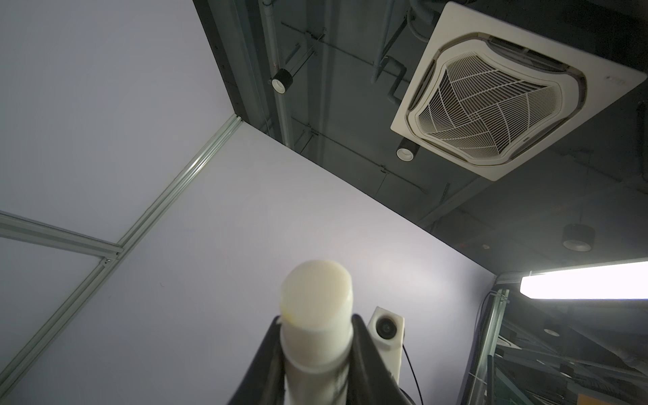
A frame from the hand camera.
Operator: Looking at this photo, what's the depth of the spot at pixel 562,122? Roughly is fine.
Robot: 131 cm
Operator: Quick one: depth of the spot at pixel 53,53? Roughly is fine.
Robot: 38 cm
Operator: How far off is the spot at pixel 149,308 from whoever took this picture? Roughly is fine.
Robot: 64 cm
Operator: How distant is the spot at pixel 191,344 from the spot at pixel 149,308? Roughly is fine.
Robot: 16 cm
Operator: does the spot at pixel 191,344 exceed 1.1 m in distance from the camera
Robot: no
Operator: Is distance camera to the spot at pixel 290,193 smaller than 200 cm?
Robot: yes
